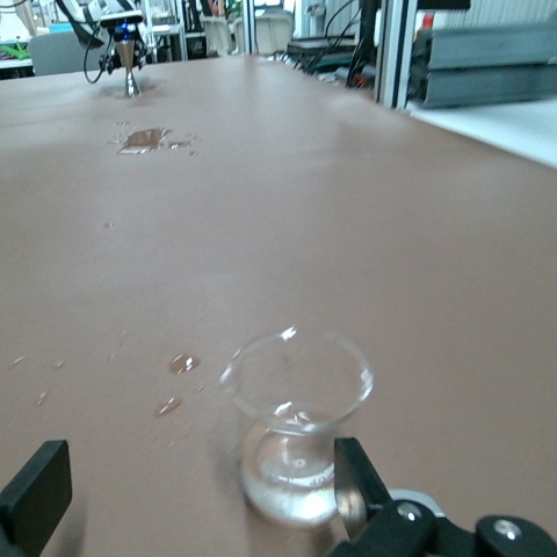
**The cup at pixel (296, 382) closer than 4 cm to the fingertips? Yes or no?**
No

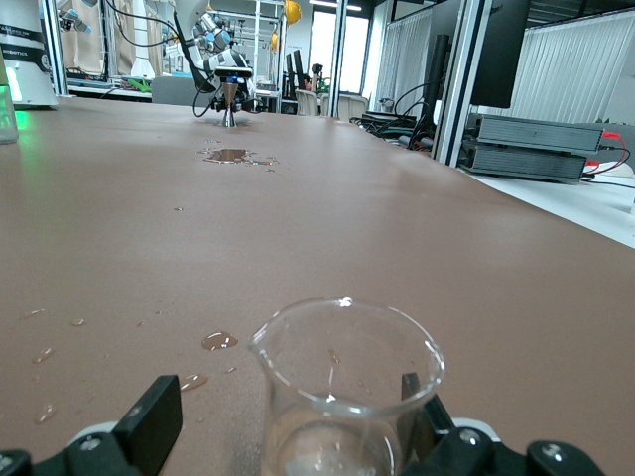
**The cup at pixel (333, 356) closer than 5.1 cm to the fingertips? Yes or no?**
Yes

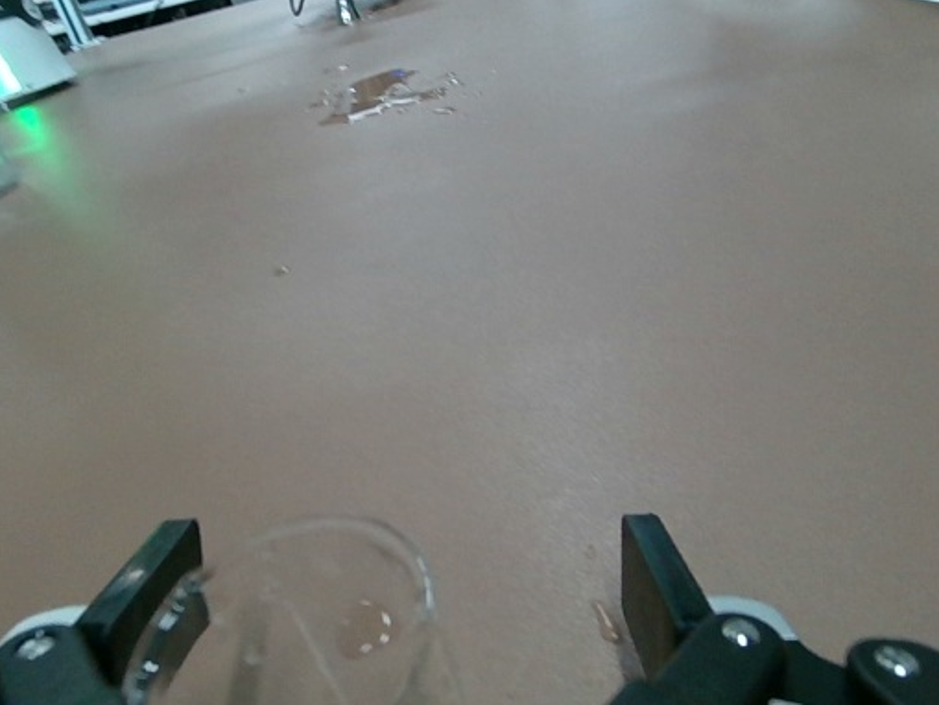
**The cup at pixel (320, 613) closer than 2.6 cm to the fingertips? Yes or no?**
No

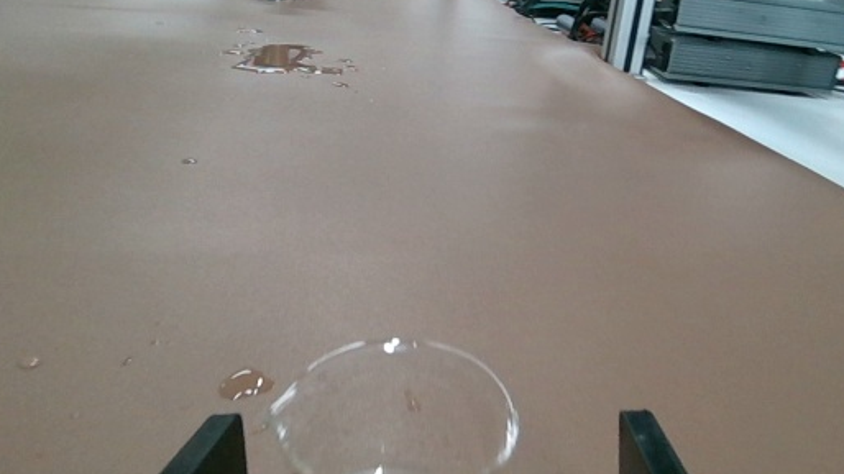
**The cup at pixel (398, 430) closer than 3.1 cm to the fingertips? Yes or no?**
No

